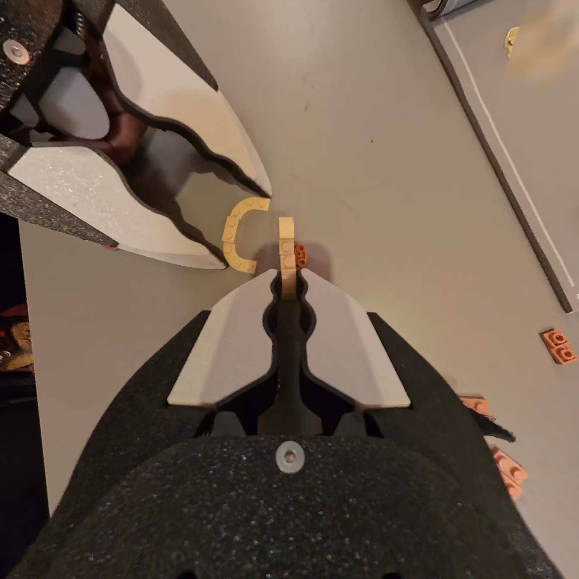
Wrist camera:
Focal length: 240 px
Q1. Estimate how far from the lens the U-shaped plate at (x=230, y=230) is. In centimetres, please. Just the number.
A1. 15.6

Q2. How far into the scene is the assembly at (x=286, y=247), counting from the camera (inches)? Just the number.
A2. 5.0

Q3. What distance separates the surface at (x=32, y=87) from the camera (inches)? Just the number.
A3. 3.5

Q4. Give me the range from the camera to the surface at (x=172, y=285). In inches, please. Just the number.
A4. 6.3

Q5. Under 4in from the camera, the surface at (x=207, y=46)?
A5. Nope

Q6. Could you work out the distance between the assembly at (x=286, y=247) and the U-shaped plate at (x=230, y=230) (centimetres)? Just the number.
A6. 5.0

